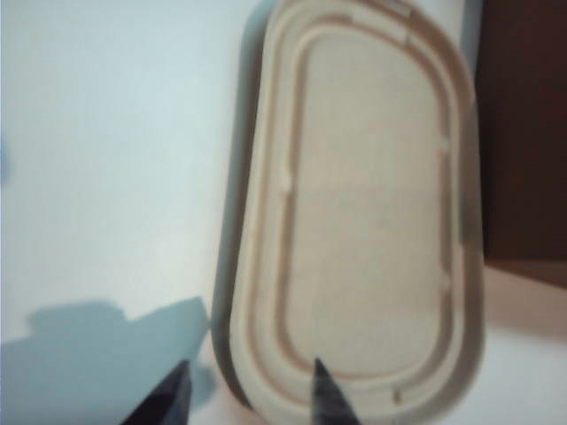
Measured against the claw, the lid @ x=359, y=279 lies right.
Along the tool axis, the lid sits beyond the tool tip by eight centimetres.
